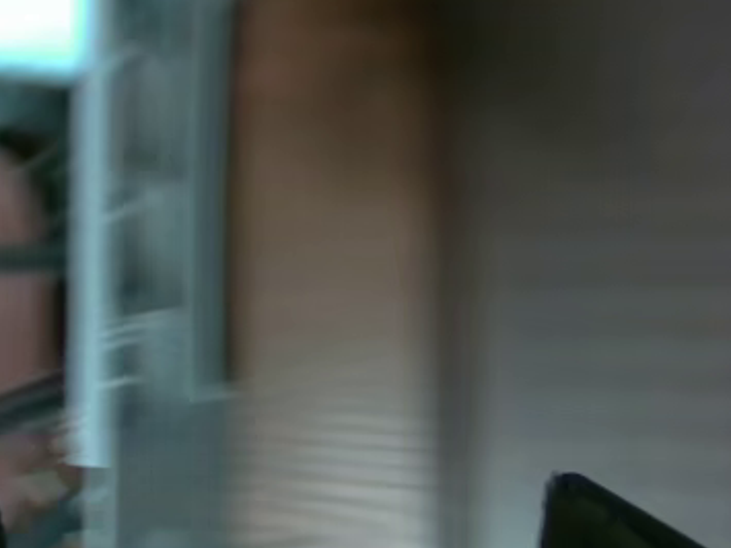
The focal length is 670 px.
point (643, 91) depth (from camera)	237 millimeters
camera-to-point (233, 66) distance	255 millimeters
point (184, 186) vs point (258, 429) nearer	point (184, 186)
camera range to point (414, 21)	246 millimeters
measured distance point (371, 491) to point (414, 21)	174 millimeters
